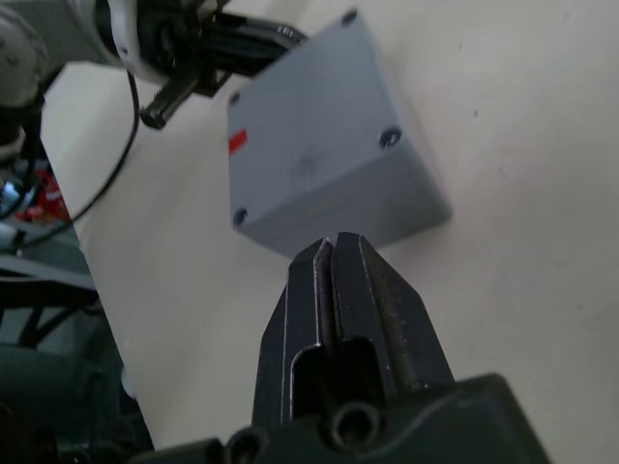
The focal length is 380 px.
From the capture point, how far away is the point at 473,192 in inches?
6.05

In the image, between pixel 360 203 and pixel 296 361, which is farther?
pixel 360 203

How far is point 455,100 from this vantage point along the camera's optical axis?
176 mm

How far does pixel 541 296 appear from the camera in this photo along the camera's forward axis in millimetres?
130

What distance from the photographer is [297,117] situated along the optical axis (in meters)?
0.147

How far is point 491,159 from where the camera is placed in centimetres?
15.7

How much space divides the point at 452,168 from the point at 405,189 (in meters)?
0.042

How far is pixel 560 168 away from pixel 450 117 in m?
0.051

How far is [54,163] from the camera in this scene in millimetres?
351

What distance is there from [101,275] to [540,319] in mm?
241

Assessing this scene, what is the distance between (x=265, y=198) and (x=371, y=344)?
0.281 feet

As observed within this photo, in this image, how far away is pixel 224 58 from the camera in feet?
0.679

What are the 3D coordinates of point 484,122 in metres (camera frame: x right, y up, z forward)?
(0.076, 0.048, 0.166)

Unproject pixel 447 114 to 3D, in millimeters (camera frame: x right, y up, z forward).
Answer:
(63, 54, 174)

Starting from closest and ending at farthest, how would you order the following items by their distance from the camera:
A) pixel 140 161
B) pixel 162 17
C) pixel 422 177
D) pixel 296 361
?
pixel 296 361 → pixel 422 177 → pixel 162 17 → pixel 140 161

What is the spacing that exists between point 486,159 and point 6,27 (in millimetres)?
268

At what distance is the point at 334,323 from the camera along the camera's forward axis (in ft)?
0.228

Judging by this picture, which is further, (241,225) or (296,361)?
(241,225)

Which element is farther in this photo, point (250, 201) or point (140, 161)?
point (140, 161)

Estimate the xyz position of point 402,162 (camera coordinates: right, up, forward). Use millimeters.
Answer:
(29, 21, 120)

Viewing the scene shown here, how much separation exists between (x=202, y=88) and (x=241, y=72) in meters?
0.025

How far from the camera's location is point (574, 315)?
4.86 inches

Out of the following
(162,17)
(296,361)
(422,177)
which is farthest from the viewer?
(162,17)
